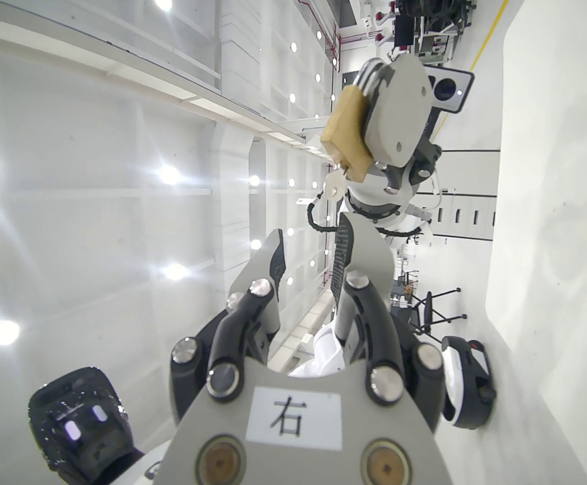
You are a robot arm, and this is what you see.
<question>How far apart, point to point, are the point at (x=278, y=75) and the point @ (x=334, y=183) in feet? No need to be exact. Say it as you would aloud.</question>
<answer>twenty feet</answer>
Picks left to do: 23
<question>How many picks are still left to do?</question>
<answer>There are 23 picks left to do.</answer>
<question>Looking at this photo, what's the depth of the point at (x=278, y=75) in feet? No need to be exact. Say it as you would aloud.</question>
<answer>sixteen feet</answer>
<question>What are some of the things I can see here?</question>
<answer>Gripper fingers, white label, ceiling lights, robotic equipment, wheeled chair base</answer>
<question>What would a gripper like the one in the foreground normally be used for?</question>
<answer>It is normally used for grasping and holding objects.</answer>
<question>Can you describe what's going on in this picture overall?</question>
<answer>A grey robot gripper with black linkages reaches into a bright white indoor space with many ceiling lights. Beyond its fingers there is other robotic equipment and a yellowish block-shaped item with curved silver metal. The view is rotated, so the ceiling and walls appear on the left and a pale surface on the right.</answer>
